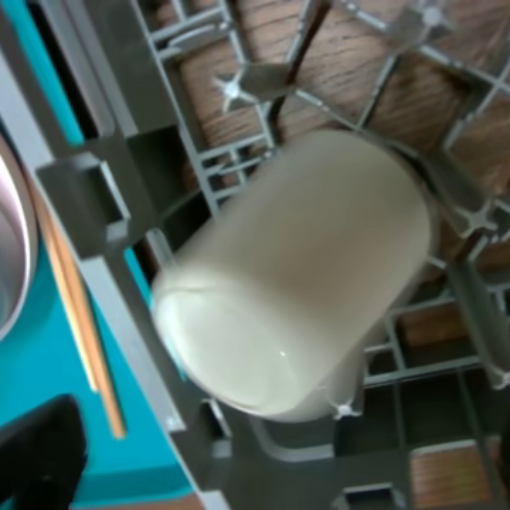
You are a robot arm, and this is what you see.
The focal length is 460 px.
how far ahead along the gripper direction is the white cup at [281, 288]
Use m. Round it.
That'd be 0.03 m.
